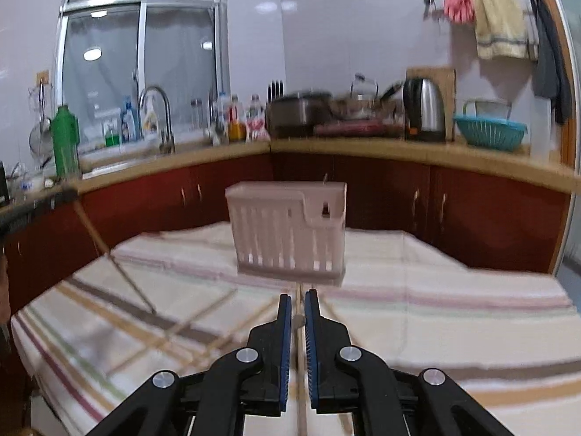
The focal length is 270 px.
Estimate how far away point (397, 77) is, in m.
1.111
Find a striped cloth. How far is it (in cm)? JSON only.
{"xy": [506, 334], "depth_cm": 25.8}
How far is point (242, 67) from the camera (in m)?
1.484
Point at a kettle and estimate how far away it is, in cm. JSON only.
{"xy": [423, 102], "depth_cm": 71.2}
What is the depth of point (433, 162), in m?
0.607
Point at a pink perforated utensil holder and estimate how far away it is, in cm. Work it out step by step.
Pixel: (286, 227)
Edges: (232, 231), (344, 232)
Size in pixels = √((344 − 232)² + (232 − 231)²) = 112 px
True size ≈ 18.1 cm
Depth = focal length × true size ÷ size in pixels = 270 × 18.1 ÷ 112 = 43.6 cm
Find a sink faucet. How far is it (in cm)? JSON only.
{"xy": [166, 134], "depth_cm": 121.4}
